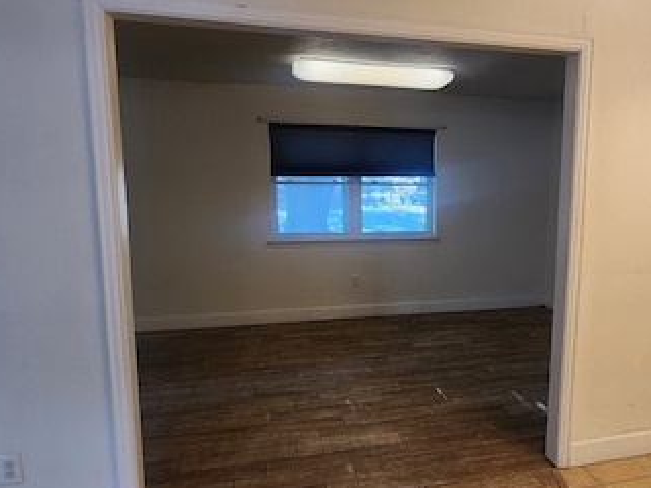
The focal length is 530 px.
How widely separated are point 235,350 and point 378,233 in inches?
72.5

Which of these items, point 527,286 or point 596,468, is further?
point 527,286

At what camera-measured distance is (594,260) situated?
2.35 m

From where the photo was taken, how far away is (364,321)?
537cm

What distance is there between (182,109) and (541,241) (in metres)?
3.89

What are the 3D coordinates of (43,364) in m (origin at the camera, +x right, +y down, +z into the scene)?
(-1.00, 0.45, 2.18)

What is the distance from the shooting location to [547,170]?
18.4 feet

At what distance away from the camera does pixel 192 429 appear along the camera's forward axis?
3208 millimetres

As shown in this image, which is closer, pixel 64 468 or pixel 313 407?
pixel 64 468

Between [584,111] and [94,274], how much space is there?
6.98 ft

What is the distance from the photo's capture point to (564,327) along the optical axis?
239 cm

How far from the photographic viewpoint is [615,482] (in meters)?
2.27

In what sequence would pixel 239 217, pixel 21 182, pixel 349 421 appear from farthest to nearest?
1. pixel 239 217
2. pixel 349 421
3. pixel 21 182

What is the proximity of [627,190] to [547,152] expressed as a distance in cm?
347

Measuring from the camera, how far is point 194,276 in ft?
17.8

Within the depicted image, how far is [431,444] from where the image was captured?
280cm

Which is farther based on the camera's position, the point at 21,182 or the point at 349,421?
the point at 349,421

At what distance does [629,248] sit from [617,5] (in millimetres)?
1119

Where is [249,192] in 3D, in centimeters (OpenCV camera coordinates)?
(-67, -48, 540)

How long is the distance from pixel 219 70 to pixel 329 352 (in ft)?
8.18

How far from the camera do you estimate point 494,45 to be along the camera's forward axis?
2219 mm

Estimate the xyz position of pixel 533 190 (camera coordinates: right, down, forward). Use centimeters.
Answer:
(233, -59, 561)

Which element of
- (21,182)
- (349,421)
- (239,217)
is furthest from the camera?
(239,217)
